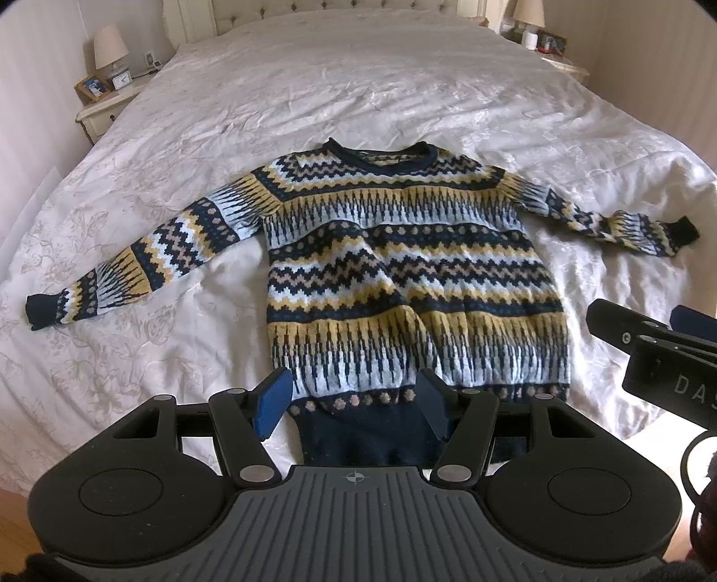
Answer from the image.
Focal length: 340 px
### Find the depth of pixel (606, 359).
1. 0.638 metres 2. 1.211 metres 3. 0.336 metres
3. 0.336 metres

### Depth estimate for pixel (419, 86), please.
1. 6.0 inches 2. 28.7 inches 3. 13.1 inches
2. 28.7 inches

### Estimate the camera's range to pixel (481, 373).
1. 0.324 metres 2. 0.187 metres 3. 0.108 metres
1. 0.324 metres

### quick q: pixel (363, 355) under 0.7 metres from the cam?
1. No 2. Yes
2. Yes

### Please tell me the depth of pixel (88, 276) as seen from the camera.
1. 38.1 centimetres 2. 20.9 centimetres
1. 38.1 centimetres

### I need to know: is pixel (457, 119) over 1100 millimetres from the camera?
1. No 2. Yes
1. No

